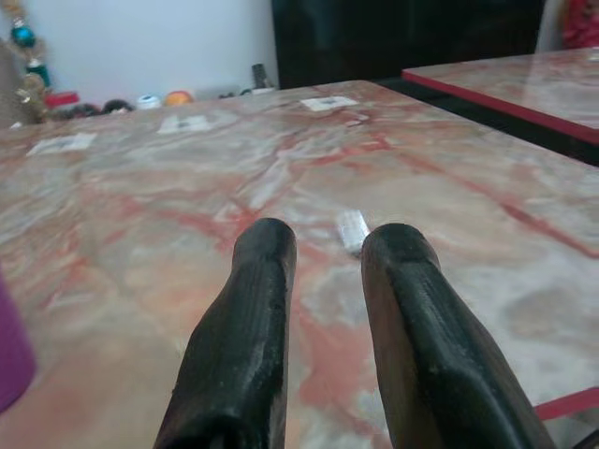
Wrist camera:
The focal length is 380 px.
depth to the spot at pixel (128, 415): 20.5 cm
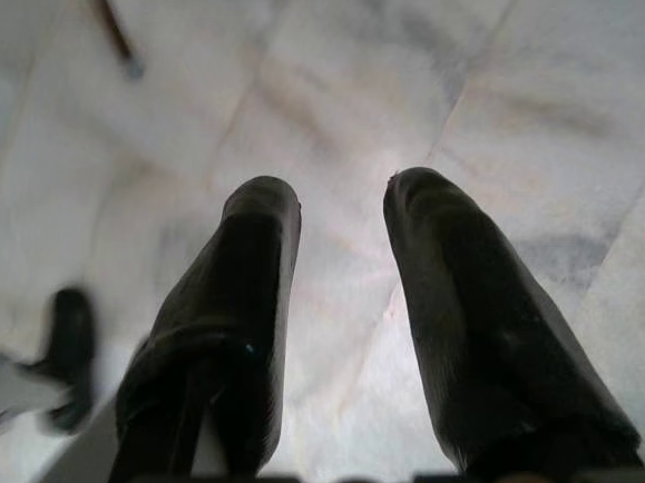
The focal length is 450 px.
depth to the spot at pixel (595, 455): 7.0 cm
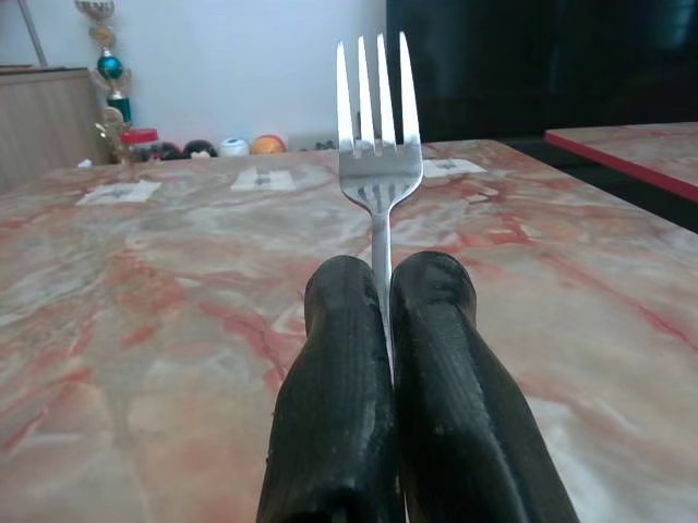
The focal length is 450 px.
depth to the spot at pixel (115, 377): 28.2 cm
